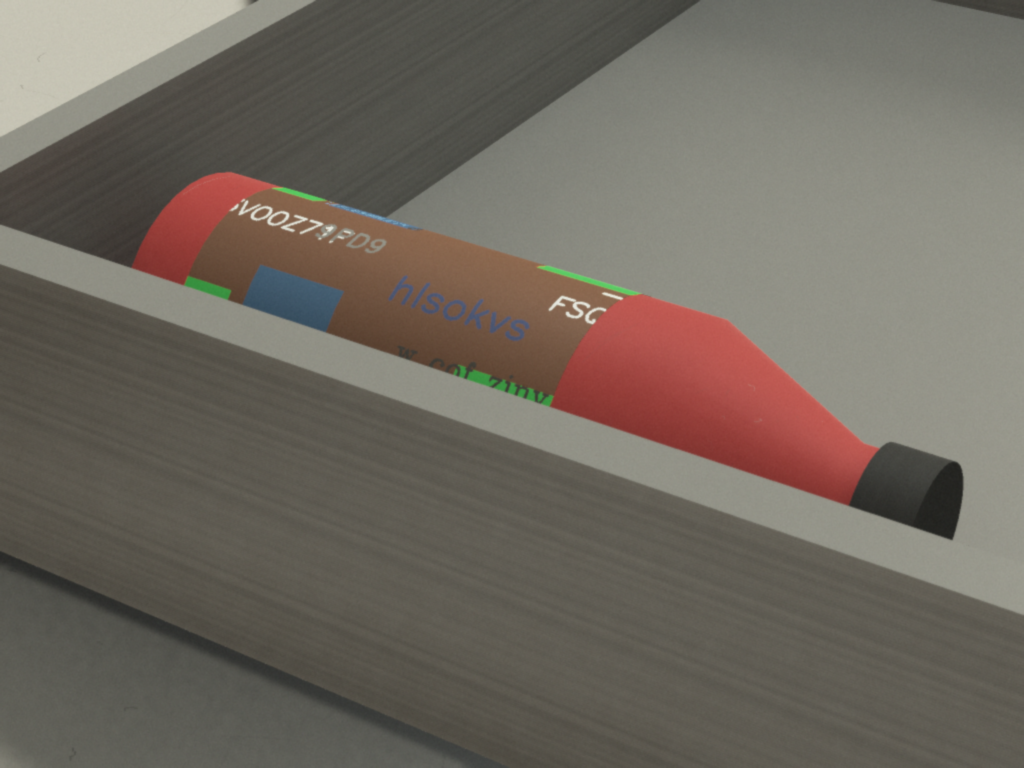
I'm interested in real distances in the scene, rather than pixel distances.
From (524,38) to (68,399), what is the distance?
9.54 inches

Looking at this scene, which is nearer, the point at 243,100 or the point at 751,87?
the point at 243,100

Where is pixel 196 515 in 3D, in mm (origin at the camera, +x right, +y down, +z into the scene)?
(-62, 26, 429)

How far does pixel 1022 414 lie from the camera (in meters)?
0.509

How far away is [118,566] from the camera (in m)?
0.451

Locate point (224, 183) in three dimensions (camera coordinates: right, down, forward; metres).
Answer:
(-0.064, -0.045, 0.487)

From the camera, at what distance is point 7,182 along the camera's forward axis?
46.3 centimetres

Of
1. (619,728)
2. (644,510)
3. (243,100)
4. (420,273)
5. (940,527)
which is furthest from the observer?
(243,100)

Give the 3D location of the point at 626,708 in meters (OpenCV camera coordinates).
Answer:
(0.020, 0.058, 0.387)

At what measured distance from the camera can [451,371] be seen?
1.439 ft

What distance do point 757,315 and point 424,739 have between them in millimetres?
172

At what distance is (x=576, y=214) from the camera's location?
1.956 ft

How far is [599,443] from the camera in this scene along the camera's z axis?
0.370m

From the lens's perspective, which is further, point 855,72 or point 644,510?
point 855,72

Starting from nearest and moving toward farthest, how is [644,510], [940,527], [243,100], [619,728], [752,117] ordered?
[644,510] < [619,728] < [940,527] < [243,100] < [752,117]

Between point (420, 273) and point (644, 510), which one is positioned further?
point (420, 273)

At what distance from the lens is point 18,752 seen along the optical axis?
42.0 cm

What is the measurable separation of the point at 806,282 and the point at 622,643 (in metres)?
0.205

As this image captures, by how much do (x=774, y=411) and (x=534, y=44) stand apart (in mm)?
244

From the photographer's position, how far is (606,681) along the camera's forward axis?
387 millimetres

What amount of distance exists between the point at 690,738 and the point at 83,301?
0.467 ft

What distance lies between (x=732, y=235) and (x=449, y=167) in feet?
0.283

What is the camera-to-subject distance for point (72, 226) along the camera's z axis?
1.591 feet
